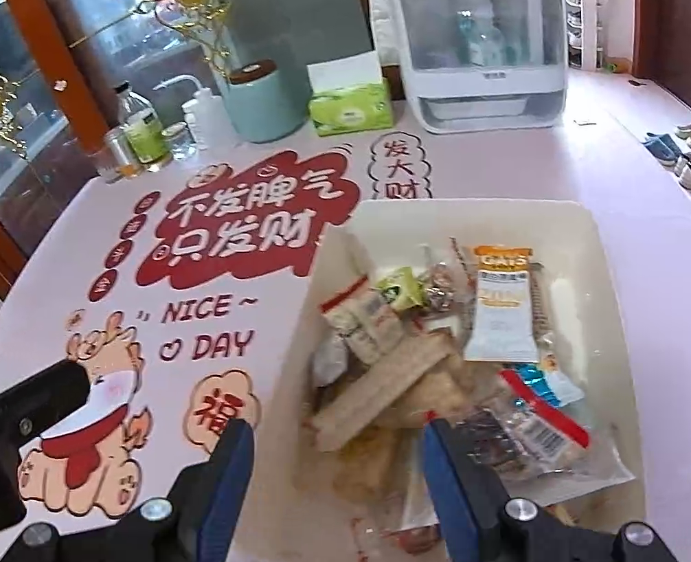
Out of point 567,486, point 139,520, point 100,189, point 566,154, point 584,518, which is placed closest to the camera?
point 139,520

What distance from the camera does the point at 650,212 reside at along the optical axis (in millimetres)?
423

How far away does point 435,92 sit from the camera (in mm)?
550

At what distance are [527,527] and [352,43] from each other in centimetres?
80.2

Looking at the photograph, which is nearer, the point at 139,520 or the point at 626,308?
the point at 139,520

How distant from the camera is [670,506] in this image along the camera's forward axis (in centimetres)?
21.5

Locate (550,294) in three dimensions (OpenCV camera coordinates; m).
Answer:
(0.198, 0.010, 0.373)

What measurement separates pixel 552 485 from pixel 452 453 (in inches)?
6.41

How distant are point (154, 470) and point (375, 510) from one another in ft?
0.699

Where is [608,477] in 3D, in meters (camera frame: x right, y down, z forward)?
(0.152, 0.108, 0.186)

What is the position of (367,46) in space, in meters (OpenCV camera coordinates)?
(0.043, -0.443, 0.703)

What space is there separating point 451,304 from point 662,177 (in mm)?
414

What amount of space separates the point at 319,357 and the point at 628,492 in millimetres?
243

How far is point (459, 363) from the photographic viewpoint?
278 millimetres

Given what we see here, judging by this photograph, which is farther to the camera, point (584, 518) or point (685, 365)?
point (685, 365)

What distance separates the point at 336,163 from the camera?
2.026ft

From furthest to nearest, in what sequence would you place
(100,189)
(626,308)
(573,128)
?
(100,189) → (573,128) → (626,308)

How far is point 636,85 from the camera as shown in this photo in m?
2.195

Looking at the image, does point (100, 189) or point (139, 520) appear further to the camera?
point (100, 189)

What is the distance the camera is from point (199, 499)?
0.252 feet

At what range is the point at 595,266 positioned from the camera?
308mm

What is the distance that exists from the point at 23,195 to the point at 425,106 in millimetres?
1615

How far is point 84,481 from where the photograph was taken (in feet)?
1.096
